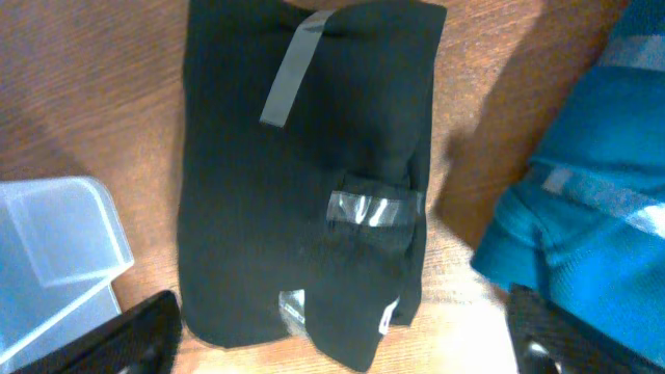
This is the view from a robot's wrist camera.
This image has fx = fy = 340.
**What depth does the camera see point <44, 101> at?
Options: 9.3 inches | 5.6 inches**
9.3 inches

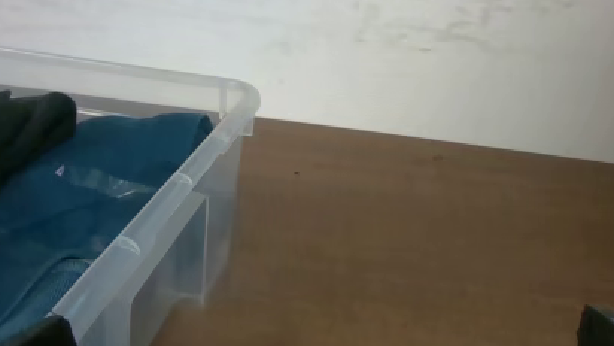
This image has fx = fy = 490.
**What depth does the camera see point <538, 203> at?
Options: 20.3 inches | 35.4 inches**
20.3 inches

